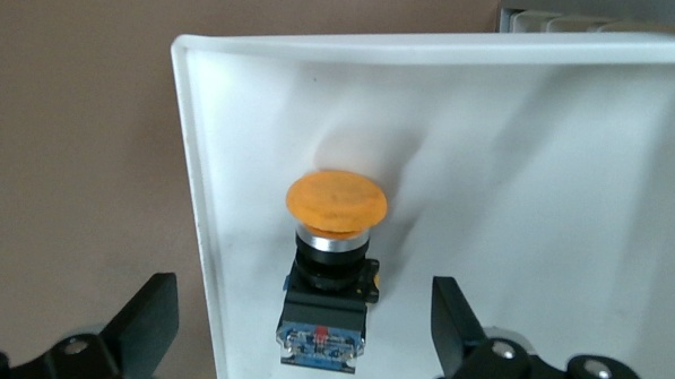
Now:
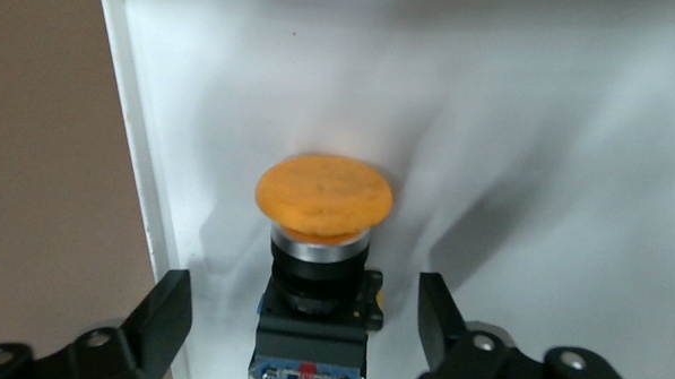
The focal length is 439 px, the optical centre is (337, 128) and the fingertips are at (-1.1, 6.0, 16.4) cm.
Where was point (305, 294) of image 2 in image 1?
[321, 275]
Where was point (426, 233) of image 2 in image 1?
[411, 229]
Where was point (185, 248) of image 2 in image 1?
[226, 238]
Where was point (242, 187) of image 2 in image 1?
[272, 191]
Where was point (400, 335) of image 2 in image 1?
[390, 306]
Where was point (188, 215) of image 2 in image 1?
[229, 213]
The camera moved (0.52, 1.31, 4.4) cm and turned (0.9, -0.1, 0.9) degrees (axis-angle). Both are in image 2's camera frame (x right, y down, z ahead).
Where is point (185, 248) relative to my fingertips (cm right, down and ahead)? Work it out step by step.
Match in image 1: (226, 238)
Lens distortion: small
Without the rotation = (226, 238) rotated by (-0.9, 0.1, -0.9) degrees = (228, 247)
Shift in x = 228 - 185 = 43 px
Pixels from centre = 228 - 337 = -109 px
Depth = (focal length × move right - pixels from centre × move ahead) / shift = (439 × 0.52 - (-109) × 4.4) / 43 = (228.28 - (-479.6)) / 43 = 707.88 / 43 = 16.5 cm
Right of the camera = (x - centre x) × depth / focal length = (185 - 337) × 16.5 / 439 = -5.7 cm
Down from the camera = (y - centre y) × depth / focal length = (248 - 128) × 16.5 / 439 = 4.5 cm
Offset = (right, down, depth) - fingertips = (-5.7, 4.5, 16.5) - (-1.1, 6.0, 16.4) = (-4.6, -1.5, 0.1) cm
Between the fingers? maybe
